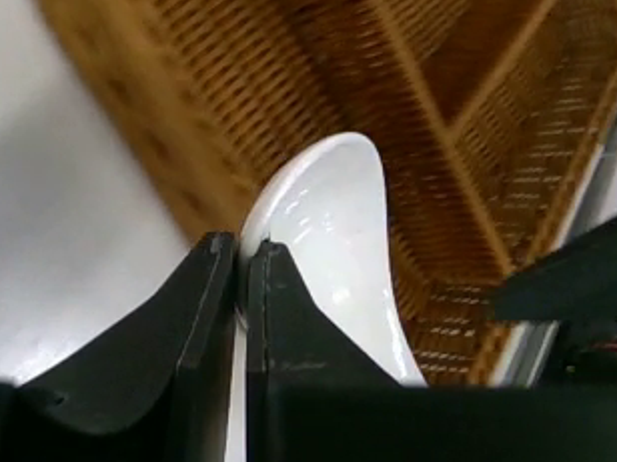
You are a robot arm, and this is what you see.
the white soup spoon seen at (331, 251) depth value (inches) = 6.5
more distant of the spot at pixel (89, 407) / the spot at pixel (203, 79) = spot at pixel (203, 79)
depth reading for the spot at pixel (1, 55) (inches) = 10.8
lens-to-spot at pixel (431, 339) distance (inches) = 16.6
